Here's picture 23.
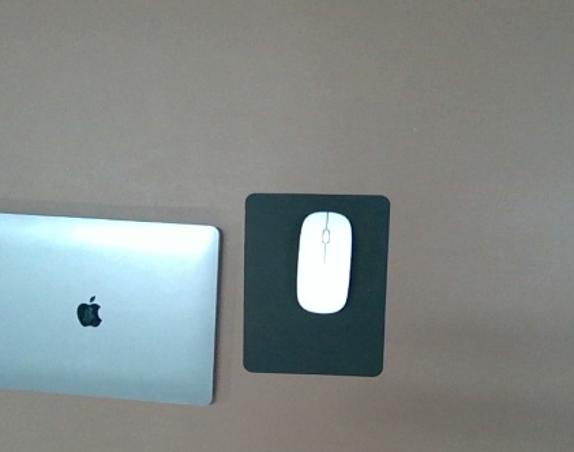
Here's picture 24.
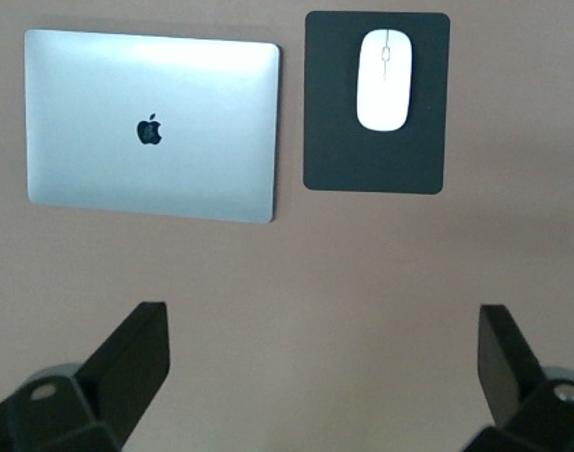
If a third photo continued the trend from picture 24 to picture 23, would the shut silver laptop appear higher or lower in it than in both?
Lower.
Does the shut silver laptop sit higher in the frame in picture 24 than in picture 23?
Yes.
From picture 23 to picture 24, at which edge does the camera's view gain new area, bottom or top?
Bottom.
